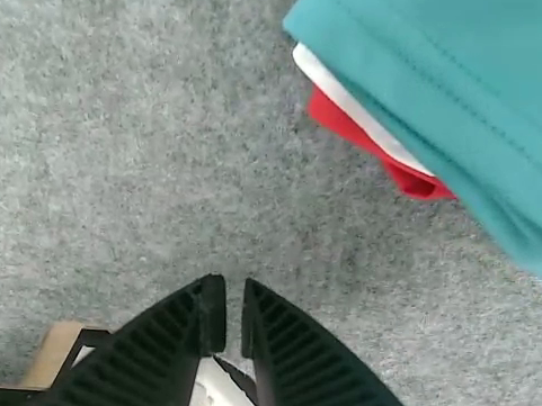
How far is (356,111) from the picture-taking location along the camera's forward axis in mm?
153

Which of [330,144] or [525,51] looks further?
[330,144]

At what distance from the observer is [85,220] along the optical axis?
8.46 inches

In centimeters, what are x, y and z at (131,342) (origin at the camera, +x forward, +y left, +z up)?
(10.2, 2.8, -2.8)

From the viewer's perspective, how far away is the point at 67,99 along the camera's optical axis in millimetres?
186

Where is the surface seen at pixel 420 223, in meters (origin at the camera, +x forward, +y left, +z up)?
(0.207, -0.060, -0.008)

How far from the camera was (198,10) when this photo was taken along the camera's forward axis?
0.17 metres

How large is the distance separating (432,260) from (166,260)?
0.11m

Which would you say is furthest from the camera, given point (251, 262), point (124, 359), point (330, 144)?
point (251, 262)

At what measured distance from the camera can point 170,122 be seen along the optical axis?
0.19m

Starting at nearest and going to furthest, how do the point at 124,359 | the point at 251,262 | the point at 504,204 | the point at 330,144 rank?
the point at 124,359
the point at 504,204
the point at 330,144
the point at 251,262

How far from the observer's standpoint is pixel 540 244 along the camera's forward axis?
4.83 inches

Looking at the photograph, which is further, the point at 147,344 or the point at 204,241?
the point at 204,241

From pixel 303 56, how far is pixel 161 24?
0.05 metres

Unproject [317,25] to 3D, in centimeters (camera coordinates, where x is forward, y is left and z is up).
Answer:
(10.9, -1.0, 3.8)

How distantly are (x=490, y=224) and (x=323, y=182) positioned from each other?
80 mm

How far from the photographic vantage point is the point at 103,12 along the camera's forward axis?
169mm

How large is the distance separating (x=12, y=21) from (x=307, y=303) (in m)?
0.16

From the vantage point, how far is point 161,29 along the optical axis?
171 millimetres

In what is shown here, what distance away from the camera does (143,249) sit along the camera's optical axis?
0.722 ft

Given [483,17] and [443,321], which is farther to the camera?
[443,321]

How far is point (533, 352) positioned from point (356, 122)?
6.35 inches

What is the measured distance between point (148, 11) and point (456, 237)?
14.6 centimetres
